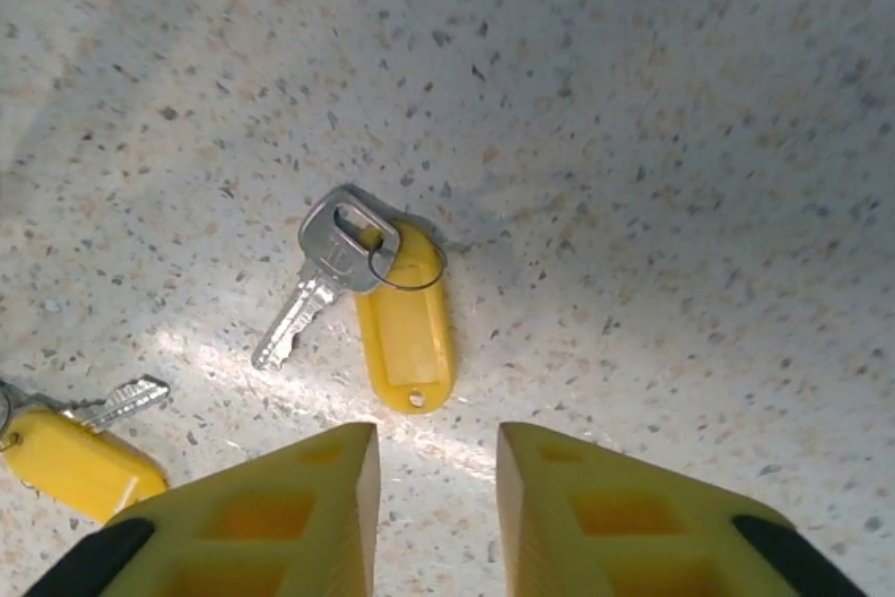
Question: Splitting the picture with one vertical line so the silver key at pixel column 337, row 262 and the yellow tag at pixel column 92, row 471 land on different sides, which side gets the yellow tag at pixel column 92, row 471: left or right?
A. left B. right
Answer: A

Question: If the box drawn around the silver key at pixel column 337, row 262 is expanded until it covers the yellow tag at pixel column 92, row 471 too, which vertical edge of the box stays where it was, the left or right one?
A. left B. right
Answer: B

Question: With y measured downward from the top of the image, whose center has the higher y number, the yellow tag at pixel column 92, row 471 or the silver key at pixel column 337, row 262?
A. the silver key B. the yellow tag
Answer: B

